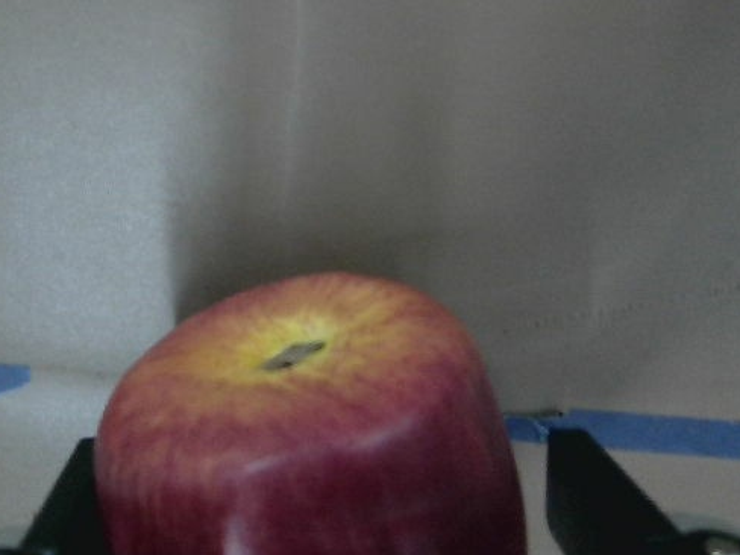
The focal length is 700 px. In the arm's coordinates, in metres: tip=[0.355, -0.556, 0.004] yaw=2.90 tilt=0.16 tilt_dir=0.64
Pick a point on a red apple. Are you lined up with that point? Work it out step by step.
Red apple: pixel (314, 417)
Spot straight below the gripper: (329, 442)
Offset right in the picture ≈ -0.001 m
Offset up in the picture ≈ 0.038 m
Picture right, in the arm's axes = (cos(yaw), sin(yaw)) = (cos(2.90), sin(2.90)) = (-0.971, 0.239)
Picture up, in the arm's axes = (-sin(yaw), cos(yaw)) = (-0.239, -0.971)
Move = offset right × picture right + offset up × picture up = -0.001 × (-0.971, 0.239) + 0.038 × (-0.239, -0.971) = (-0.008, -0.037) m
Goal = tip + move = (0.355, -0.556) + (-0.008, -0.037) = (0.347, -0.593) m
Length of the move = √((-0.008)² + (-0.037)²) = 0.038 m
Lined up (within 0.02 m)? 0.038 ≥ 0.02, so no
